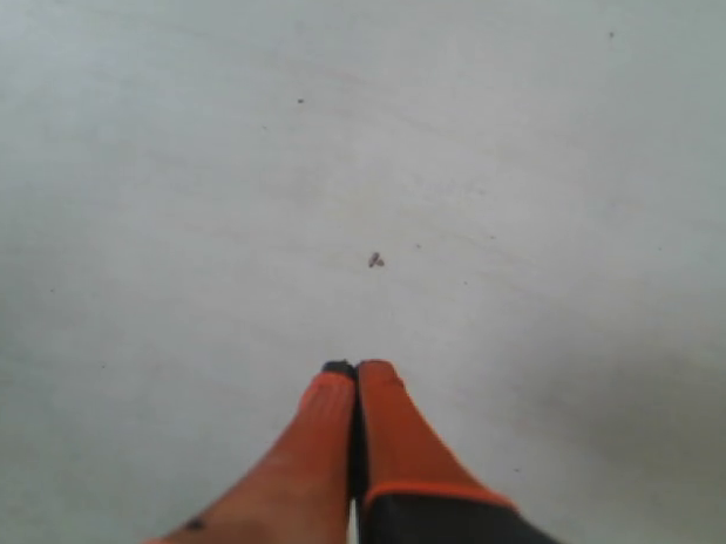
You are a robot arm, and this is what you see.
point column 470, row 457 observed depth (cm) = 18.7
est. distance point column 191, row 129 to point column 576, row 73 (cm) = 11.1
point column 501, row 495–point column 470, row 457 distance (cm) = 1.6
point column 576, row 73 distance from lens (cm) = 16.1
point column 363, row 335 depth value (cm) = 18.0
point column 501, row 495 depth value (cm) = 18.9
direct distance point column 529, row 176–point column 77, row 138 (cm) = 13.3
